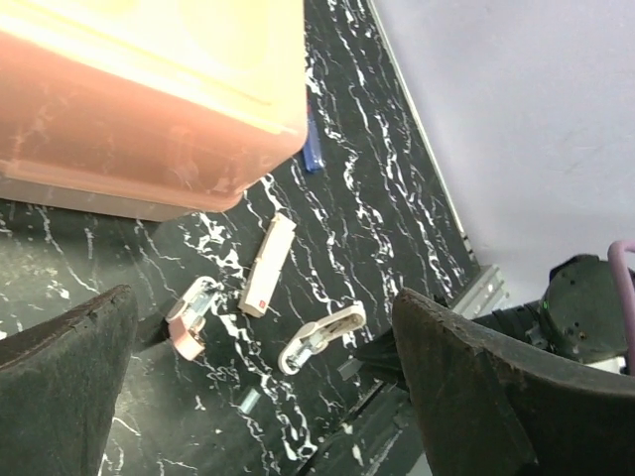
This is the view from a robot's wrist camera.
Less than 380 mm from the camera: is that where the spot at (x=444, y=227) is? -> No
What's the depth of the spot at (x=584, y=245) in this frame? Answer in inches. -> 31
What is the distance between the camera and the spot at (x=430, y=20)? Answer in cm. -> 79
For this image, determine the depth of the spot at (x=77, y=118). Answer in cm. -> 21
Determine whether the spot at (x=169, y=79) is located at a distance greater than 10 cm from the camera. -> Yes
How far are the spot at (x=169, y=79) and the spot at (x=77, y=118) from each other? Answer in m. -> 0.05
